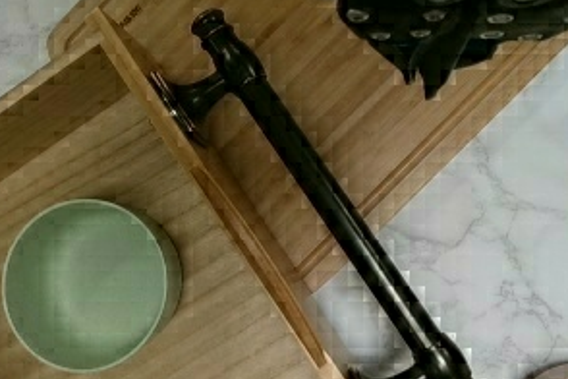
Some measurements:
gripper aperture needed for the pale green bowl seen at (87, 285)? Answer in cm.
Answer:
12
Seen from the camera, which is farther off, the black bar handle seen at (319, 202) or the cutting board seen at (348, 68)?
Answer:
cutting board
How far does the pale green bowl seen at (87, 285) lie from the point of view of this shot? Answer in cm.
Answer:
44
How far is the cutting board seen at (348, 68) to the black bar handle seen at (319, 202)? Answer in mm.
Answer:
131
